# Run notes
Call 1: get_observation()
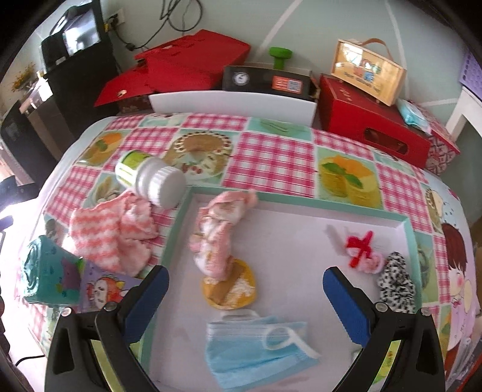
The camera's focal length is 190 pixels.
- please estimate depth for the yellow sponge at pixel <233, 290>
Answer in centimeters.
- The yellow sponge at pixel <233, 290> sits 15.7 cm from the camera.
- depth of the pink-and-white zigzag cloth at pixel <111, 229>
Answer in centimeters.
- Looking through the camera, the pink-and-white zigzag cloth at pixel <111, 229> is about 17.5 cm away.
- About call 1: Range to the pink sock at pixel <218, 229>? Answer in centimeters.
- The distance between the camera and the pink sock at pixel <218, 229> comes out to 16.2 cm.
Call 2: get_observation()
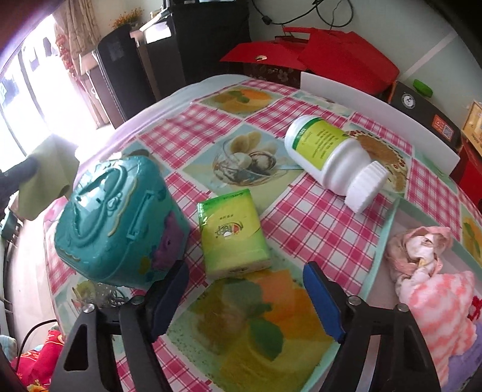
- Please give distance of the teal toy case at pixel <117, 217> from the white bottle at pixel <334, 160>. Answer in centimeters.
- From the teal toy case at pixel <117, 217> to the white bottle at pixel <334, 160> it is 15.8 cm.
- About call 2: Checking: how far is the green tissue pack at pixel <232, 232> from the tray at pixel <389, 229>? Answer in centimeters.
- Taking depth into account, the green tissue pack at pixel <232, 232> and the tray at pixel <389, 229> are 12.4 cm apart.
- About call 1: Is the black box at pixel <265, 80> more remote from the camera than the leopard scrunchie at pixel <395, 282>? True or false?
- true
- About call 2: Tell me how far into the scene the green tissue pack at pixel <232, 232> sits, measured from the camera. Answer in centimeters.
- Measured from the camera, the green tissue pack at pixel <232, 232> is 13.3 cm away.
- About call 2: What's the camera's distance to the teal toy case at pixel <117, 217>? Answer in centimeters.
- The distance between the lens and the teal toy case at pixel <117, 217> is 7.6 cm.
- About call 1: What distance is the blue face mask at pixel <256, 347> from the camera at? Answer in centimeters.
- Measured from the camera, the blue face mask at pixel <256, 347> is 12.6 cm away.
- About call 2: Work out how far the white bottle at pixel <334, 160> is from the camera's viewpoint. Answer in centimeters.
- Relative to the camera, the white bottle at pixel <334, 160> sits at a depth of 13.8 cm.
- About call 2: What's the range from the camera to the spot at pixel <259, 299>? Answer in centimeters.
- In camera coordinates, the spot at pixel <259, 299> has a depth of 12.8 cm.
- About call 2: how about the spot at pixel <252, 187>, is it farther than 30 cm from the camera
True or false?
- false
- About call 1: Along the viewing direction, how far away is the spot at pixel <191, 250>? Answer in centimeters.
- In camera coordinates, the spot at pixel <191, 250> has a depth of 19.6 cm.
